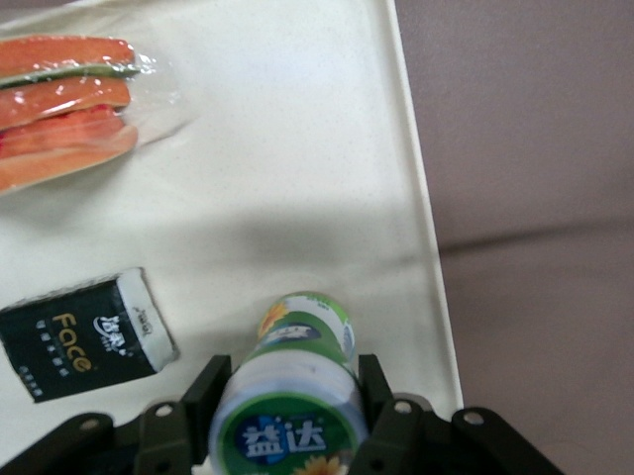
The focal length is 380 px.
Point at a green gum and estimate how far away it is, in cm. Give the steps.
Pixel: (291, 397)
Opposite edges: (227, 383), (357, 383)
Size in the image = 357 − 227 = 130 px
True size ≈ 4.3 cm
Distance = focal length × true size / size in the image = 380 × 4.3 / 130 = 12.6 cm
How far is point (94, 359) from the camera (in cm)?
18.9
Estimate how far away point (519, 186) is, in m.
0.188
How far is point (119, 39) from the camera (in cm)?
18.0
